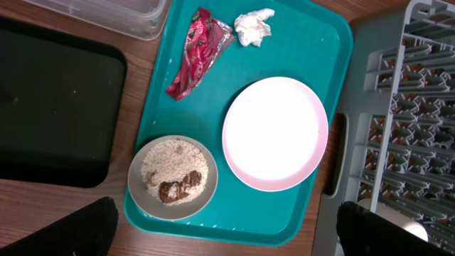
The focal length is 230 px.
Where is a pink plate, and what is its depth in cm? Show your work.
Location: (274, 133)
Opposite edges: (275, 77), (275, 190)
Span in the image = 190 - 77 = 113 px
Physical span ≈ 18.9 cm
Distance = focal length * physical span / span in the image = 230 * 18.9 / 113 = 38.5 cm
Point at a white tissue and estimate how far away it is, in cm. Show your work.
Location: (254, 26)
Opposite edges: (234, 27), (270, 27)
Span in the image = 270 - 234 = 36 px
Physical span ≈ 5.2 cm
Distance = focal length * physical span / span in the image = 230 * 5.2 / 36 = 33.2 cm
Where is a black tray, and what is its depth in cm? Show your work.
Location: (57, 107)
Opposite edges: (48, 182), (64, 33)
Span in the image = sqrt((64 - 48)^2 + (182 - 33)^2) = 150 px
Physical span ≈ 20.2 cm
Distance = focal length * physical span / span in the image = 230 * 20.2 / 150 = 31.0 cm
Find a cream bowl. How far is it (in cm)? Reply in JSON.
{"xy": [173, 176], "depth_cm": 33.7}
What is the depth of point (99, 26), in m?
0.312
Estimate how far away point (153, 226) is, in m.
0.351
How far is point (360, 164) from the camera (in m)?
0.371
